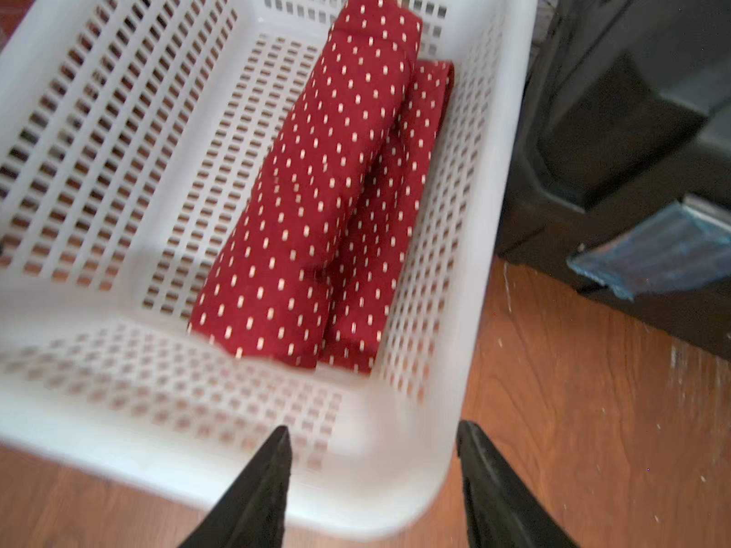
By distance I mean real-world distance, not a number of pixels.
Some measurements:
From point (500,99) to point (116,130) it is 0.245 m.
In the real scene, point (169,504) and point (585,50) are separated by 0.344 m, point to point.
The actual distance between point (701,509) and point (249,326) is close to 0.347 m.
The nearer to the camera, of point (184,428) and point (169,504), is point (184,428).
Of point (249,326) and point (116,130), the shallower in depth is point (249,326).
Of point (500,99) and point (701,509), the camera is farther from point (701,509).
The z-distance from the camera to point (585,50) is 0.133 m.
